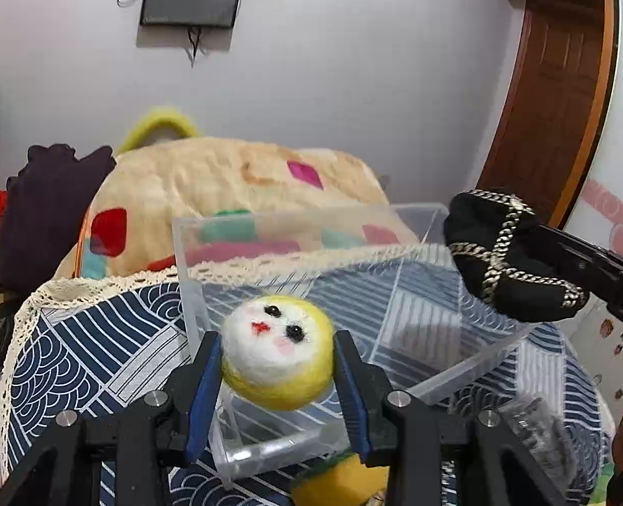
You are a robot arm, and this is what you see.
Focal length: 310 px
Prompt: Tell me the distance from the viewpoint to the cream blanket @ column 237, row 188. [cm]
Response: 59.3 centimetres

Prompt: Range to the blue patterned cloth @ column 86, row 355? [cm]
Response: 17.3 centimetres

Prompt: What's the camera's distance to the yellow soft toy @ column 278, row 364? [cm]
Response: 10.0 centimetres

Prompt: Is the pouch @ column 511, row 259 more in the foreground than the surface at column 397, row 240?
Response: yes

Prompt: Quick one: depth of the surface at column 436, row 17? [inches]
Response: 52.1 inches

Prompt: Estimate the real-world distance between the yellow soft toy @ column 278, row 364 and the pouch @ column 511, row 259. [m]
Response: 0.132 metres

